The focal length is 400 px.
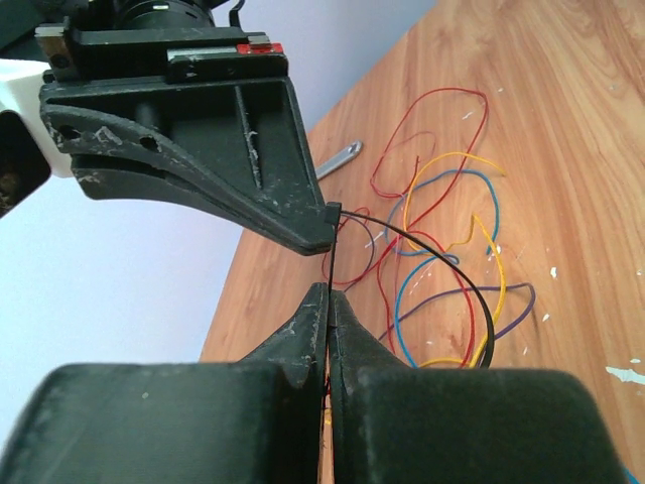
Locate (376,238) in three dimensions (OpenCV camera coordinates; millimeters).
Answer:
(46, -7, 380)

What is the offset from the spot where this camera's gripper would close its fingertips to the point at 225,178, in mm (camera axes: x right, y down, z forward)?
(-40, -45, 7)

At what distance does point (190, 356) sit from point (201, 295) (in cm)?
10.9

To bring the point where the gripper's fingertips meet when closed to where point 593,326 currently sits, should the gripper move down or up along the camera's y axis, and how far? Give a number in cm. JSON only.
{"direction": "down", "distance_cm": 2.0}

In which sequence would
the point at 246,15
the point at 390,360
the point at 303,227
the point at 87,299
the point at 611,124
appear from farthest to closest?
the point at 246,15 > the point at 87,299 > the point at 611,124 > the point at 303,227 > the point at 390,360

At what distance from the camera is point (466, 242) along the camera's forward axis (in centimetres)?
28.3

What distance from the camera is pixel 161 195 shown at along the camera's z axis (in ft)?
0.587

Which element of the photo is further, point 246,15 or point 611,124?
point 246,15

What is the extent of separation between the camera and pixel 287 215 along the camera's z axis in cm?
15.2

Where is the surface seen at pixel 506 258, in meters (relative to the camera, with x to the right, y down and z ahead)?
(0.112, 0.008, 0.247)

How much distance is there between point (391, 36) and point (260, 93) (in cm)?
58.1

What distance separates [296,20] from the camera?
0.666 metres

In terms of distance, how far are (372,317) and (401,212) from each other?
103mm

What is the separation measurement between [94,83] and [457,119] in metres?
0.304

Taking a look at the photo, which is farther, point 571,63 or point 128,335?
point 128,335

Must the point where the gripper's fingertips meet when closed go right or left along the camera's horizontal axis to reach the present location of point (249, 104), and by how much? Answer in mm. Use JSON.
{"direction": "left", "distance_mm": 34}

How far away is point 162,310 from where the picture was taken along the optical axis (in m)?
0.657

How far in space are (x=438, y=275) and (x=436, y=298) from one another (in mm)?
19

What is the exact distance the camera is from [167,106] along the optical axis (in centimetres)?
16.2

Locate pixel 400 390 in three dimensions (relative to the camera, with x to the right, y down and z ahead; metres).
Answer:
(0.006, 0.012, 0.033)

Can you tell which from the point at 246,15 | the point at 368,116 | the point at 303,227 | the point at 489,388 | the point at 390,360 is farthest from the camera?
the point at 246,15

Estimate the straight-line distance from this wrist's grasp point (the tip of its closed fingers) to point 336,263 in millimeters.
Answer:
272

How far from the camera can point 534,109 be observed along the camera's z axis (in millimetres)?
289

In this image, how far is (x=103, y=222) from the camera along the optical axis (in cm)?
65.6

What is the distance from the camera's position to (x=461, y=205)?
30.6 cm

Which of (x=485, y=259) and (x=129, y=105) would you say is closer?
(x=129, y=105)

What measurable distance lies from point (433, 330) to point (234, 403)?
252mm
